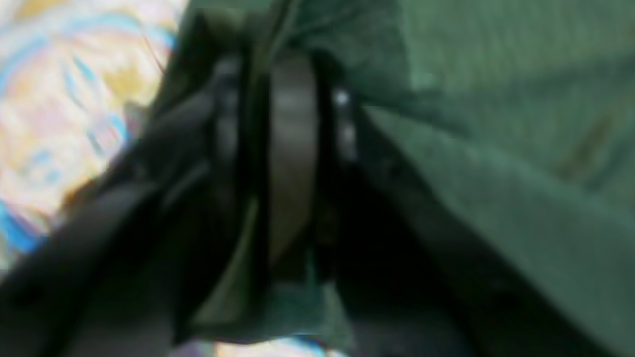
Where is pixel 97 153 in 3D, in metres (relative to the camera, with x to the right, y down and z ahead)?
(-0.077, -0.009, 0.188)

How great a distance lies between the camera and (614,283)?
0.237m

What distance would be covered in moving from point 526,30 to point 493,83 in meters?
0.032

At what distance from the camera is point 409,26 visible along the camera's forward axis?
0.765 feet

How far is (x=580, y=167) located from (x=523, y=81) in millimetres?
43

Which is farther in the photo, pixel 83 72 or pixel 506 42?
pixel 506 42

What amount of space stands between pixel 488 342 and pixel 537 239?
18.2 centimetres

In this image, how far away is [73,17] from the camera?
19.0cm

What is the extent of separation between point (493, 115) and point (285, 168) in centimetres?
16.4

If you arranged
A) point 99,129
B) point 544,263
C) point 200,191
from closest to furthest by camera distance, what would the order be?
point 200,191 → point 99,129 → point 544,263

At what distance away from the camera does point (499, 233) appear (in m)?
0.225

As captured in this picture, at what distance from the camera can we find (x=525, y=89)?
0.803 feet

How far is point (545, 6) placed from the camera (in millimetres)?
252

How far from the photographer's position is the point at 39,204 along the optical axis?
0.182 meters

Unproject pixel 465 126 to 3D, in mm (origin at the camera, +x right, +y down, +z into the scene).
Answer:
(60, -22, 230)

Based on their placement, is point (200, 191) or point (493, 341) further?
point (200, 191)

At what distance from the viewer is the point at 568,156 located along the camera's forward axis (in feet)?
0.798

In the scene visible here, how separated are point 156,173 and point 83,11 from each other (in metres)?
0.138

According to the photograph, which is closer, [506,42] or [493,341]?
[493,341]

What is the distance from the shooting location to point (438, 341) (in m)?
0.069

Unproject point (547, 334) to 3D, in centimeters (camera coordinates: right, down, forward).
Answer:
(2.4, 1.6, 6.3)

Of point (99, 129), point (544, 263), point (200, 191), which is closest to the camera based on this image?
point (200, 191)
